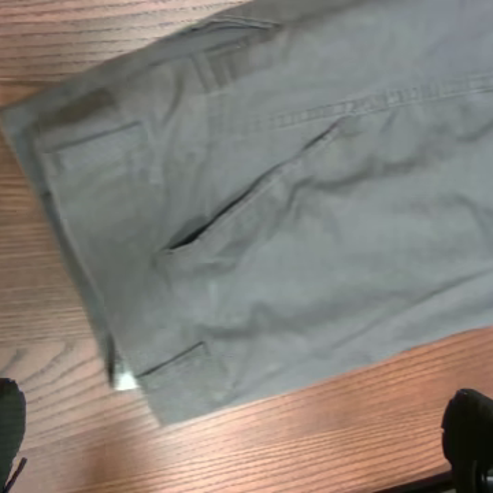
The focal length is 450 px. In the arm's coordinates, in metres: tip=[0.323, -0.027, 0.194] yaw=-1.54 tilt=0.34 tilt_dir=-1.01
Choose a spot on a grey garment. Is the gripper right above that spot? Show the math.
Grey garment: at (322, 173)
Going straight down, the gripper lands at: (142, 210)
Error right in the image ~ 0.125 m
Error up in the image ~ 0.021 m
Image right, in the arm's axes = (cos(yaw), sin(yaw)) = (cos(-1.54), sin(-1.54)) = (0.031, -1.000)
Image up, in the arm's axes = (-sin(yaw), cos(yaw)) = (1.000, 0.031)
Move = error right * image right + error up * image up = 0.125 * (0.031, -1.000) + 0.021 * (1.000, 0.031) = (0.025, -0.124) m
Goal = tip + move = (0.323, -0.027) + (0.025, -0.124) = (0.348, -0.151) m
Length of the move = sqrt(0.025**2 + (-0.124)**2) = 0.126 m
Lined up (within 0.02 m)? 0.126 >= 0.02, so no
